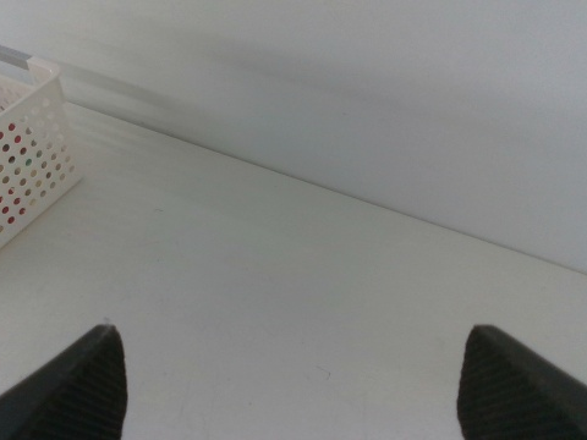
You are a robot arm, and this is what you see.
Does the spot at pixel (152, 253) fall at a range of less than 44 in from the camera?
yes
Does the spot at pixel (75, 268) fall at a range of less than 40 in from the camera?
yes
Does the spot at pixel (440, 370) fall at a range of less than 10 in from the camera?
no
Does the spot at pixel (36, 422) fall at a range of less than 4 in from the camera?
yes
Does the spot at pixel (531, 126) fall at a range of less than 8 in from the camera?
no
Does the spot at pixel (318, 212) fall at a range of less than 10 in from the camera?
no
